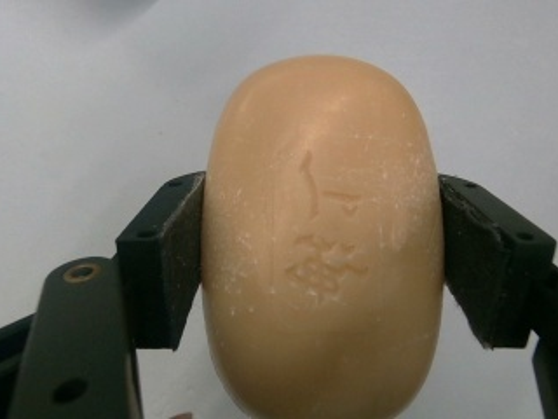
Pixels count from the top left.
Operator: From the surface at [475, 117], how far is the surface at [422, 309]?
Robot: Around 14.3 cm.
Operator: Is the surface at [110, 157] or is the surface at [487, 341] the farther one from the camera?
Robot: The surface at [110, 157].
Operator: Identify whichever of the surface at [325, 163] and the surface at [428, 58] lies farther from the camera.
Robot: The surface at [428, 58].
Operator: The surface at [422, 309]: more than 4 cm from the lens or not? Return a boolean.
Robot: True
